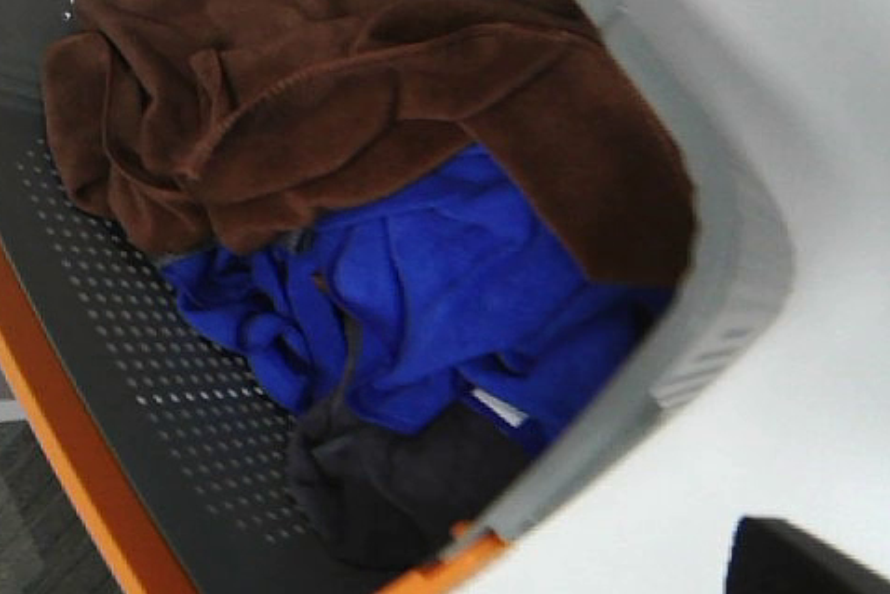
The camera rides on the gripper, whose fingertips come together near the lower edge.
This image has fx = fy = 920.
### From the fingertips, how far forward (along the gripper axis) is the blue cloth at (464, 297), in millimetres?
275 millimetres

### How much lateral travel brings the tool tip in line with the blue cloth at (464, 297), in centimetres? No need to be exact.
Right 5 centimetres

